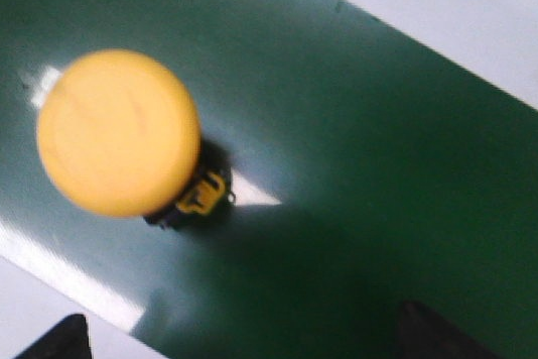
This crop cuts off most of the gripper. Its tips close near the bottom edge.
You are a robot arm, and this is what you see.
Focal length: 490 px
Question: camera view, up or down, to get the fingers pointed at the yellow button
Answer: up

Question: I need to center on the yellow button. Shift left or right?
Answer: left

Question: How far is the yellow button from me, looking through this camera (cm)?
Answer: 11.8

